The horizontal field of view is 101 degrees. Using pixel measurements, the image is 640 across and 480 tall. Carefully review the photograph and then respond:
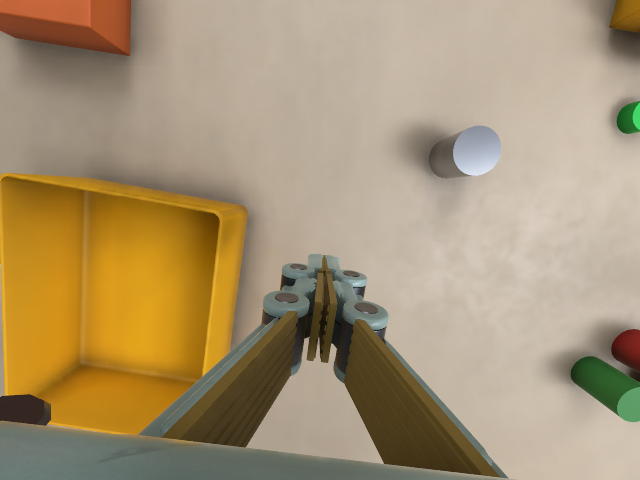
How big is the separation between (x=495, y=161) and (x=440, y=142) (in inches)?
2.71

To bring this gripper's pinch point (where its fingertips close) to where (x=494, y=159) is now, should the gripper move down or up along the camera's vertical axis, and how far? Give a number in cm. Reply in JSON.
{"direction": "up", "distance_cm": 11.9}

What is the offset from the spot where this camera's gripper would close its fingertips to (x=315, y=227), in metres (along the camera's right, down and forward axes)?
(-0.007, -0.049, 0.170)

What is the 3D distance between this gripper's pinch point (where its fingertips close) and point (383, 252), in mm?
198

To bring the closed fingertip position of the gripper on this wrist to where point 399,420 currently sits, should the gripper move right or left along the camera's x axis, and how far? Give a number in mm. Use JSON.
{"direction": "right", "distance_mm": 22}

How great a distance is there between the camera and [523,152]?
0.351 metres

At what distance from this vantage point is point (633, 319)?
39.4cm

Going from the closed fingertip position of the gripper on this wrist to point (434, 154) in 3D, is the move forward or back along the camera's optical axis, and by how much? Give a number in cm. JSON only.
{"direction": "forward", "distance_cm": 13.7}

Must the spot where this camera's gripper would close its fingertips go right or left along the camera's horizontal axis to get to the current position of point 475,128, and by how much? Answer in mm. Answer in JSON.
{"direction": "right", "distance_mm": 165}

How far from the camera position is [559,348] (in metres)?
0.402

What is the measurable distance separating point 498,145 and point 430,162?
0.078 metres

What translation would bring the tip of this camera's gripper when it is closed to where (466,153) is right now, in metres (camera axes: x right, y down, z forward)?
(0.158, -0.125, 0.091)

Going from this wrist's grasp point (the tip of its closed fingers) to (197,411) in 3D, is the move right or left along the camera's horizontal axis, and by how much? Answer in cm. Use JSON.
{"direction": "left", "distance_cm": 2.8}

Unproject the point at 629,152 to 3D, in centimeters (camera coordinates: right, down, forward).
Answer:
(40.9, -11.6, 35.2)

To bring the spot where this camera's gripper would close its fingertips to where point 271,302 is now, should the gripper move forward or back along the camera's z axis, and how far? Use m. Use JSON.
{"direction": "back", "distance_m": 0.083}

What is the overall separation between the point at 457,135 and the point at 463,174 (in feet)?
0.141

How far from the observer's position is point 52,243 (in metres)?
0.321

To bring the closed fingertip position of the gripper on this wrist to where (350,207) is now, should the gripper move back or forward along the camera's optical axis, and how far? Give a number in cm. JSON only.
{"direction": "forward", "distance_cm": 16.5}

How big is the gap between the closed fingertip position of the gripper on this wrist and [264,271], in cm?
19.8

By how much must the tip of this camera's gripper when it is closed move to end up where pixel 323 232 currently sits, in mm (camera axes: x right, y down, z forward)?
(4, -42, 171)
